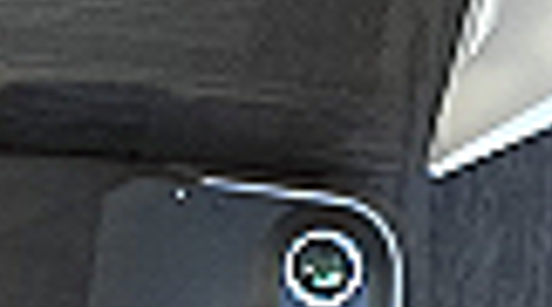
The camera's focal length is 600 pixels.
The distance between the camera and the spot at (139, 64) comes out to seventy-five centimetres.
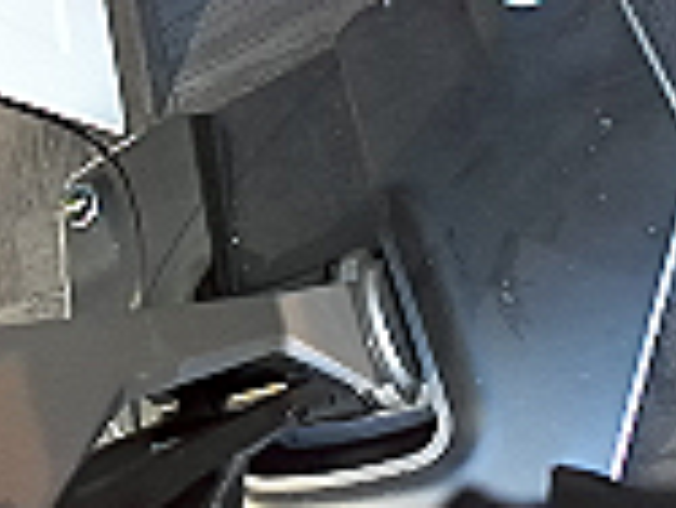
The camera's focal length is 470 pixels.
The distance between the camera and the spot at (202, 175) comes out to fifty-three centimetres.
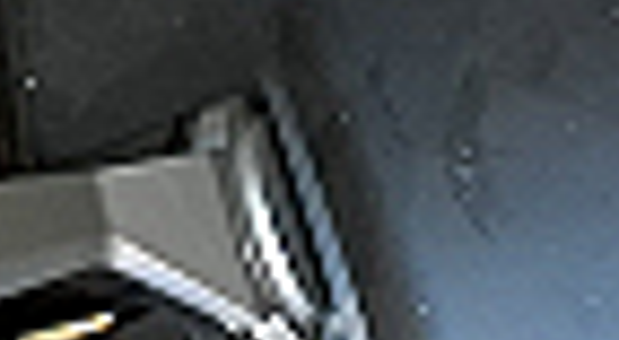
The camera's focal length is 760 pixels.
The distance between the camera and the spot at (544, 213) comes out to thirty-nine centimetres.
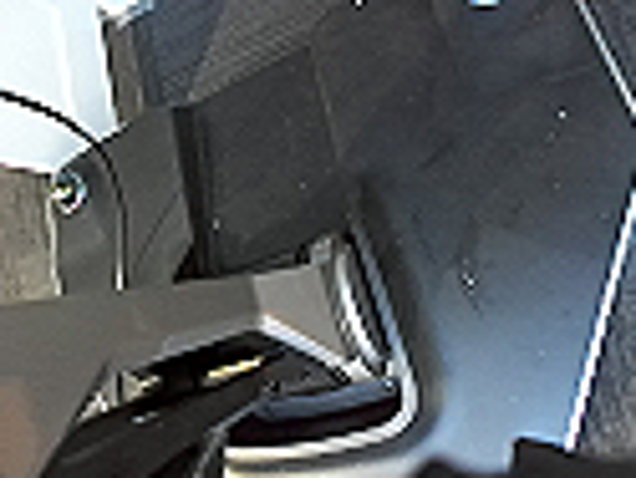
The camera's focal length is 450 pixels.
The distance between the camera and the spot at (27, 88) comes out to sixty-six centimetres.
